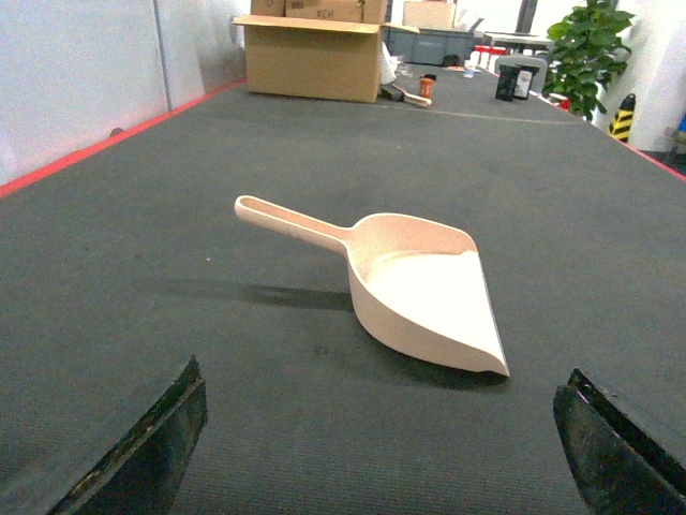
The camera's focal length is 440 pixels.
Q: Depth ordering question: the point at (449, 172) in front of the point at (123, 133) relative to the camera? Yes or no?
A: Yes
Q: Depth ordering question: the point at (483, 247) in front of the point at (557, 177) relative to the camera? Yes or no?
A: Yes
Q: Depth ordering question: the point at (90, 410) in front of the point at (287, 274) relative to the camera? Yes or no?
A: Yes
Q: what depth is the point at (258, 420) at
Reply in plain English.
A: Its depth is about 34.1 cm.
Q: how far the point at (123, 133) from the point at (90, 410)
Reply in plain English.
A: Estimated: 91.0 cm.
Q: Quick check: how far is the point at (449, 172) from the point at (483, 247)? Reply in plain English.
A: approx 33.4 cm
